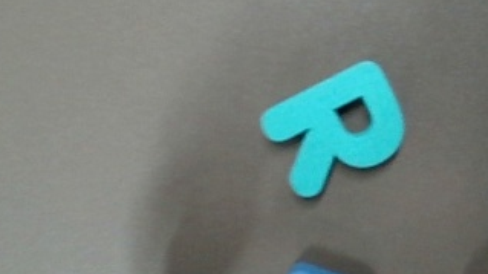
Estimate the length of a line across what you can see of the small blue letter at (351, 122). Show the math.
True span: about 2.7 cm
Edge pixels: (300, 148), (396, 100)
Apparent span = sqrt((396 - 300)^2 + (148 - 100)^2) = 107 px
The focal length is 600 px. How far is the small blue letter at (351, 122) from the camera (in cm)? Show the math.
Distance from the camera = focal length * true span / apparent span = 600 * 2.7 / 107 = 15.1 cm
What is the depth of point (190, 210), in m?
0.16
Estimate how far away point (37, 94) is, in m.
0.16
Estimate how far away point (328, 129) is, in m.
0.15
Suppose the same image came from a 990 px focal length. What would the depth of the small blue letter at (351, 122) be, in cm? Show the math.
Distance from the camera = focal length * true span / apparent span = 990 * 2.7 / 107 = 25.0 cm
